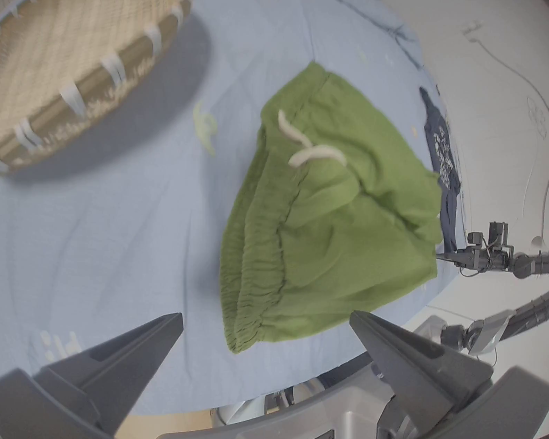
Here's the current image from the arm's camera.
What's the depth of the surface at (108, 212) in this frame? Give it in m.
0.106

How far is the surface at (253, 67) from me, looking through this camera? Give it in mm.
169

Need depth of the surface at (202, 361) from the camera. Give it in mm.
127

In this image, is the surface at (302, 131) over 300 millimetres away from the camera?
no

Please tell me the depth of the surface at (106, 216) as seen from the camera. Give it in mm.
105

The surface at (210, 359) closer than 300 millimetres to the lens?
yes

